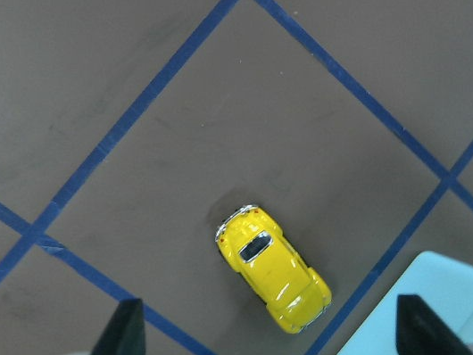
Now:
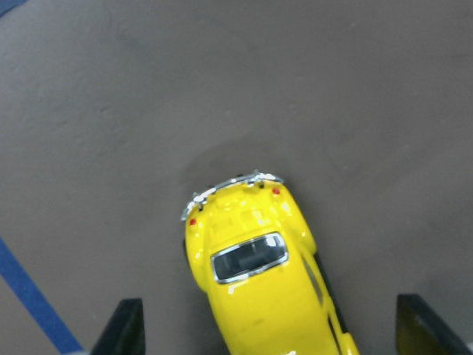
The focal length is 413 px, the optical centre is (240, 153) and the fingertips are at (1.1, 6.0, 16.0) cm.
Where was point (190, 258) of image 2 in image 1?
[226, 257]
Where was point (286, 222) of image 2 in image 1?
[265, 224]
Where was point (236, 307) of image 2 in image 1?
[257, 270]
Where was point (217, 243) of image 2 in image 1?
[238, 245]
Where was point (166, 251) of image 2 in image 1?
[210, 260]
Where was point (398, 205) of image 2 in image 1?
[313, 197]
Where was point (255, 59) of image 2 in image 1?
[225, 151]
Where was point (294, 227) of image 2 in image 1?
[270, 225]
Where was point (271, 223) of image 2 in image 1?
[259, 227]
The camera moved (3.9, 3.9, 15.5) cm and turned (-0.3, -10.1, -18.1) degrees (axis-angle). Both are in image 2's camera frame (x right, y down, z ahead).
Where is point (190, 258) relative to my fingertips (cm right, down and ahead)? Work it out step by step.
In image 1: (226, 257)
Lens distortion: small
Without the rotation = (226, 257) rotated by (0.3, 10.1, 18.1) degrees = (266, 257)
Disparity in x = 266 - 190 = 76 px
Pixels from centre = 266 - 240 = 26 px
Depth = (focal length · move right - pixels from centre · move ahead) / disparity = (413 · 3.9 - 26 · 15.5) / 76 = (1610.7 - 403) / 76 = 1207.7 / 76 = 15.9 cm
Right of the camera = (x - centre x) · depth / focal length = (190 - 240) · 15.9 / 413 = -1.9 cm
Down from the camera = (y - centre y) · depth / focal length = (258 - 153) · 15.9 / 413 = 4.0 cm
Offset = (right, down, depth) - fingertips = (-1.9, 4.0, 15.9) - (1.1, 6.0, 16.0) = (-3.0, -2.0, -0.1) cm
If I closed now, would that point be between the fingertips? no
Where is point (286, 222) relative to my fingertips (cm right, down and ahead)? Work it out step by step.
In image 1: (265, 224)
Lens distortion: small
Without the rotation = (265, 224) rotated by (0.3, 10.1, 18.1) degrees = (315, 239)
Disparity in x = 315 - 286 = 29 px
Pixels from centre = 315 - 240 = 75 px
Depth = (focal length · move right - pixels from centre · move ahead) / disparity = (413 · 3.9 - 75 · 15.5) / 29 = (1610.7 - 1162.5) / 29 = 448.2 / 29 = 15.5 cm
Right of the camera = (x - centre x) · depth / focal length = (286 - 240) · 15.5 / 413 = 1.7 cm
Down from the camera = (y - centre y) · depth / focal length = (222 - 153) · 15.5 / 413 = 2.6 cm
Offset = (right, down, depth) - fingertips = (1.7, 2.6, 15.5) - (1.1, 6.0, 16.0) = (0.6, -3.4, -0.5) cm
If I closed now, would that point be between the fingertips? no
